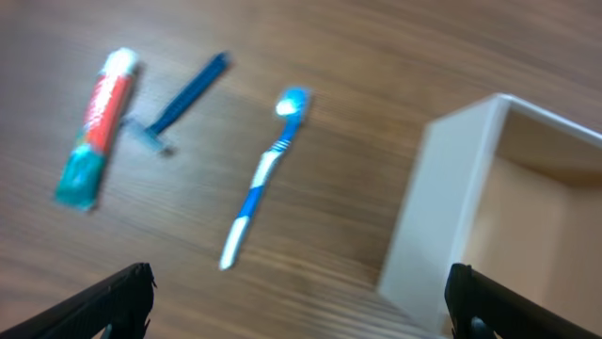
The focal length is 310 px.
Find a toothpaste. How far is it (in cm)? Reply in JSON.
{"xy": [76, 193], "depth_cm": 26.6}
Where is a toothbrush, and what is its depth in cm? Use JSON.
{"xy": [293, 102], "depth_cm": 29.7}
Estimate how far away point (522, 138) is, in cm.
27.6
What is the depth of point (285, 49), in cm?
31.4
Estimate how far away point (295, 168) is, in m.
0.304
